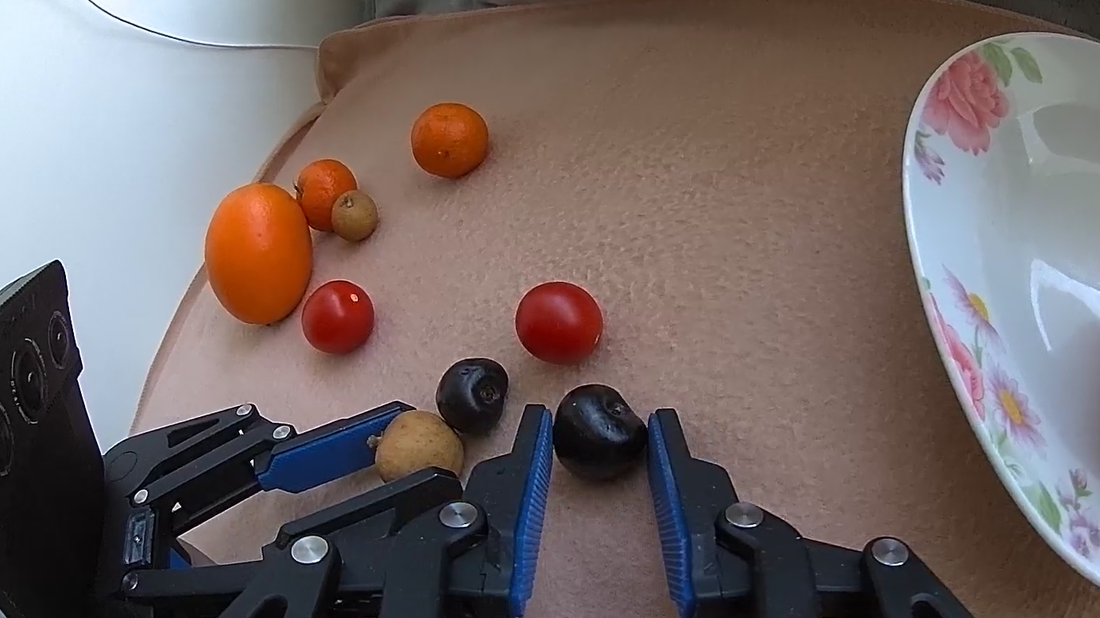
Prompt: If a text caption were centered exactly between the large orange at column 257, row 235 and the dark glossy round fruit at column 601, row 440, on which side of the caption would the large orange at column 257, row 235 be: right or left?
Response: left

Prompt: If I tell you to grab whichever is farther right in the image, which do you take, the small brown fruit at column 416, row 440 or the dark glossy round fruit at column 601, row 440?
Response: the dark glossy round fruit

